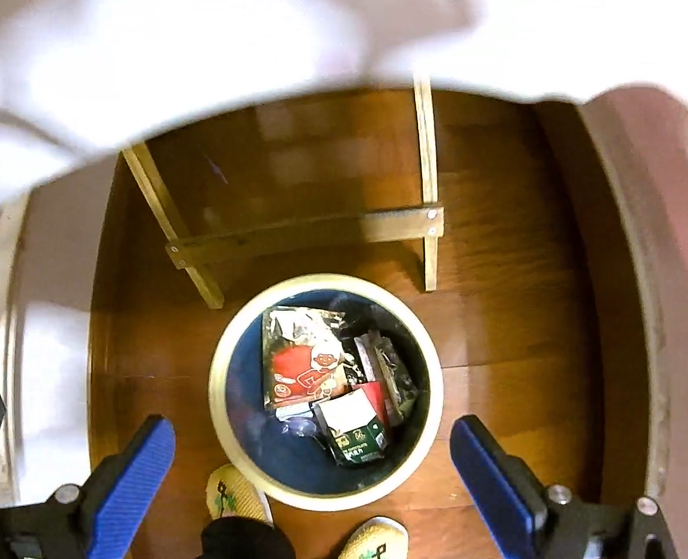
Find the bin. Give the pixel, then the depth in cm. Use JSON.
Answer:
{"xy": [218, 382], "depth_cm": 35.7}

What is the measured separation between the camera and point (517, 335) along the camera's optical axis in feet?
1.814

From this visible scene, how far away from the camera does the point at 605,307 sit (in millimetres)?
380

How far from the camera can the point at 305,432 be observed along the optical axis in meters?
0.460

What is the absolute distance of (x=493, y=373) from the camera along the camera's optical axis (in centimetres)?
54.4

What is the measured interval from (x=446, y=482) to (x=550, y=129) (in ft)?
1.942

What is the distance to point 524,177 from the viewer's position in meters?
0.626

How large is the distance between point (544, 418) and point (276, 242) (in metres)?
0.523

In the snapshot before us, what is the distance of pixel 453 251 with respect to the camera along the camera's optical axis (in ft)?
1.992

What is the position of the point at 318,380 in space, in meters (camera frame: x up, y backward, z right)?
(-0.121, -0.418, -0.030)

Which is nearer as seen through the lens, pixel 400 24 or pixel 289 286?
pixel 400 24

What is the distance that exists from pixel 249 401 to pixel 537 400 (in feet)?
1.517

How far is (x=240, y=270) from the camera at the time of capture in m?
0.658

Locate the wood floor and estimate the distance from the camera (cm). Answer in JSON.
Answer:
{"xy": [505, 335], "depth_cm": 55.6}

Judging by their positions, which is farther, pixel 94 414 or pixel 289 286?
pixel 94 414

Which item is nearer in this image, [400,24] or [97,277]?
[400,24]

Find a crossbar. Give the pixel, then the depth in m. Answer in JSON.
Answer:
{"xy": [311, 233], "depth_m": 0.491}

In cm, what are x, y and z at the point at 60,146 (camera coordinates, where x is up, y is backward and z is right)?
(5.5, -9.9, -10.6)

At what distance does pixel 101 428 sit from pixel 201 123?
2.459 ft

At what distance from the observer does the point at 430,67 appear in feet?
0.286
